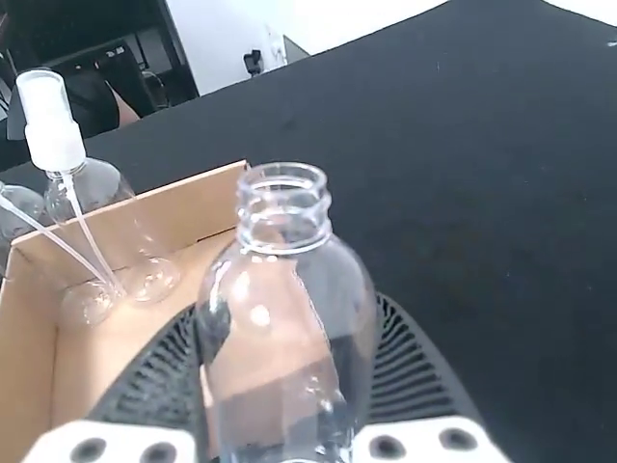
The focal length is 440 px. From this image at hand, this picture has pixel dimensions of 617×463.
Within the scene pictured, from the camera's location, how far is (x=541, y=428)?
190mm

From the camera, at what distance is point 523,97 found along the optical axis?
0.323 meters

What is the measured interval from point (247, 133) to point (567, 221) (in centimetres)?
23.8

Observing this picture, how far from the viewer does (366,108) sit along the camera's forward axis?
0.352 m

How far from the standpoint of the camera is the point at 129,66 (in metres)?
1.764

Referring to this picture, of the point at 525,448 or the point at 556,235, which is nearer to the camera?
the point at 525,448

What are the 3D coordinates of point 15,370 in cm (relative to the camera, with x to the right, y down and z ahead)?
(-13.7, 7.0, 21.0)

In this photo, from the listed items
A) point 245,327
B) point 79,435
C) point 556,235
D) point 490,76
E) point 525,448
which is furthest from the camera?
point 490,76

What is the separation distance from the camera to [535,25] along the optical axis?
378 mm

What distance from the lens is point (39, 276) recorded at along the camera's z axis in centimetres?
25.5

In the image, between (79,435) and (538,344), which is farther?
(538,344)

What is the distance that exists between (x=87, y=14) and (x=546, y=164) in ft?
6.081

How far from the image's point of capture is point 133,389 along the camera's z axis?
89 millimetres

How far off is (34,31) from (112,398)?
6.268ft

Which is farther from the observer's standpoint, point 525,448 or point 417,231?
point 417,231

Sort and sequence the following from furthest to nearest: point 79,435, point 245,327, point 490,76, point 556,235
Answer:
1. point 490,76
2. point 556,235
3. point 245,327
4. point 79,435

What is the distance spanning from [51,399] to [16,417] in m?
0.029

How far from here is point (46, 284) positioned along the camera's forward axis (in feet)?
0.848

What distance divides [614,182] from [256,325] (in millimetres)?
260

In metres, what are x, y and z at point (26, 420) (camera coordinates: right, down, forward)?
(-0.128, 0.090, 0.202)

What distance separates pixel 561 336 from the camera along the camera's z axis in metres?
0.213

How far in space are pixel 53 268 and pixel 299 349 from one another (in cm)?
21.3

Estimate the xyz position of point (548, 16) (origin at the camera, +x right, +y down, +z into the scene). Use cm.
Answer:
(21.5, -18.2, 38.2)
